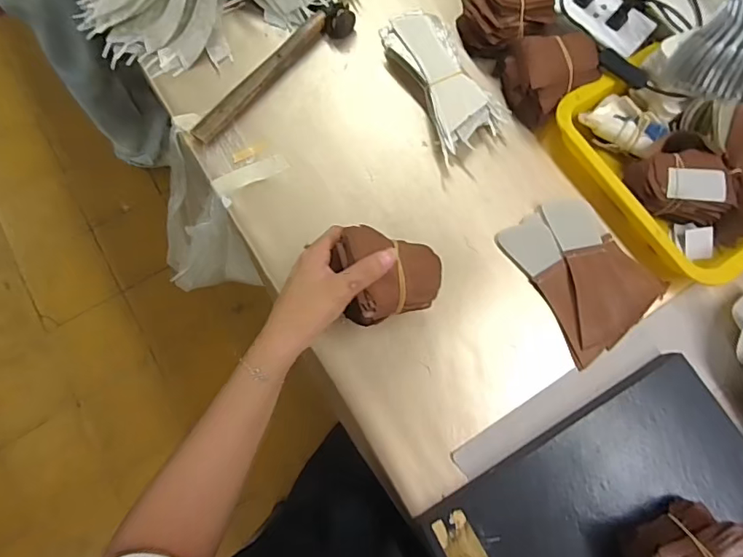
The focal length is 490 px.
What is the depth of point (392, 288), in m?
0.432
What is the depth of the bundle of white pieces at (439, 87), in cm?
58.0
